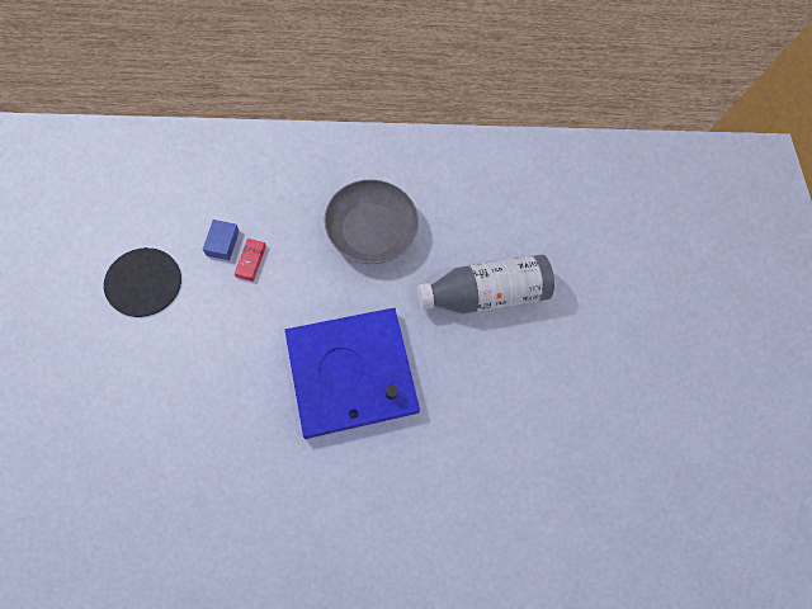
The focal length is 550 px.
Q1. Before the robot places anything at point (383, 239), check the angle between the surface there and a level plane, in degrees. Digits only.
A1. 0

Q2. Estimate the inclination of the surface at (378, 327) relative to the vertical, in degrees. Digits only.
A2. 90

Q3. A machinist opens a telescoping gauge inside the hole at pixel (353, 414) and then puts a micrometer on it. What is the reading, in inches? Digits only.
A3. 0.4

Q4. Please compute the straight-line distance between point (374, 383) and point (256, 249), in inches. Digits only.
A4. 8.8

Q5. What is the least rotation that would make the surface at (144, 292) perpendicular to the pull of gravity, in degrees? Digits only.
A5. 0

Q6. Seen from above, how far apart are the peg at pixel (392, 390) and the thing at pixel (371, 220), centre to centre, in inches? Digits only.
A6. 8.6

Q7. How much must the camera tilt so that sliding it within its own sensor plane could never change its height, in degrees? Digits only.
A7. 21

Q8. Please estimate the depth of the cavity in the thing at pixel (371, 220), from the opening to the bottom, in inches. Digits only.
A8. 0.9

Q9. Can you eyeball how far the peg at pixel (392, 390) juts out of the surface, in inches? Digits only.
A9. 0.8

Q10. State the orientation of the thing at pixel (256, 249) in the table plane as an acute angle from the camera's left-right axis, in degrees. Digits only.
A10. 77

